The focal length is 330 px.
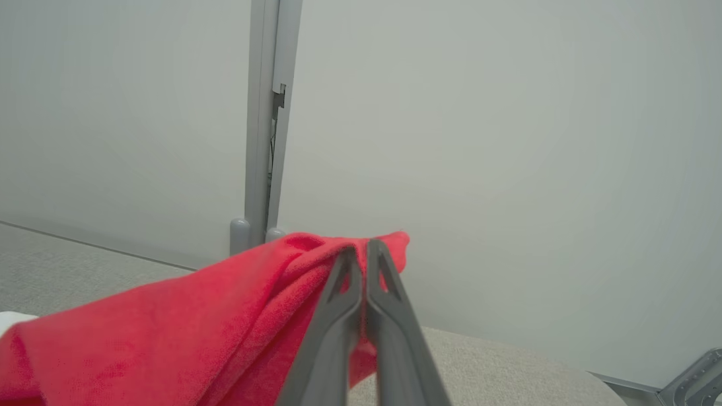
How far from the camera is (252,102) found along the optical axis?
0.517 m

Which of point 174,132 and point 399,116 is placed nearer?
point 399,116

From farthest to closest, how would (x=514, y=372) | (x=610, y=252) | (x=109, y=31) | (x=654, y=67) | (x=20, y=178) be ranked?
(x=20, y=178) → (x=610, y=252) → (x=109, y=31) → (x=654, y=67) → (x=514, y=372)

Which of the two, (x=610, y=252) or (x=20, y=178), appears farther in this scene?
(x=20, y=178)

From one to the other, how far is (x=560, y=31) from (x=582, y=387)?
427 millimetres

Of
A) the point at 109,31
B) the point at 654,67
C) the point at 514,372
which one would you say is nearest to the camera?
the point at 514,372

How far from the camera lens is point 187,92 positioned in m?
0.516

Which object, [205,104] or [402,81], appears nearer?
[402,81]

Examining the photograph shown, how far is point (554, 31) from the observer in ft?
1.417

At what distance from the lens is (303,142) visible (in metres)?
0.539

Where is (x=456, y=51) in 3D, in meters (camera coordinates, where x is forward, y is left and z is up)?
(0.455, -0.128, 0.205)

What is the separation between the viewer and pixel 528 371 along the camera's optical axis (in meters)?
0.323

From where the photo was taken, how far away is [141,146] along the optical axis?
0.567 metres

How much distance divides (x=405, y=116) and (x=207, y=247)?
1.544 feet

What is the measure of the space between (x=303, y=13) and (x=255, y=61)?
3.86 inches

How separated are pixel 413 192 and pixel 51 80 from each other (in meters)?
0.625

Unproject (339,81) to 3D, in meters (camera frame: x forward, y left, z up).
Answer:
(0.488, 0.033, 0.177)

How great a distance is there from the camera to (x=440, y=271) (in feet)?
2.056

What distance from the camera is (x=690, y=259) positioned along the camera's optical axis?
0.556 m

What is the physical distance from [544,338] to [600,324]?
110mm

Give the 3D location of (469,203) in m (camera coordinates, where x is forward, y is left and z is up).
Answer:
(0.555, -0.181, -0.001)

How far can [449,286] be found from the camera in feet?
2.104

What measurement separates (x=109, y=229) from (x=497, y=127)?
2.495ft
